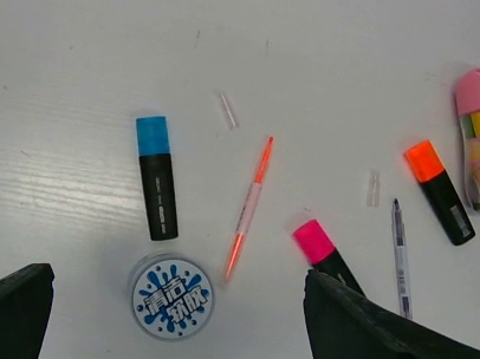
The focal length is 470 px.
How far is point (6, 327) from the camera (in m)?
0.115
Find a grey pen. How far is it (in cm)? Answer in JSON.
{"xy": [400, 240], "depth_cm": 44.0}
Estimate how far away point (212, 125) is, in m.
0.415
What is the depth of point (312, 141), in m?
0.429
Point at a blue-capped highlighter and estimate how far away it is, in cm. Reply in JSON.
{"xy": [155, 163], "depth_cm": 39.2}
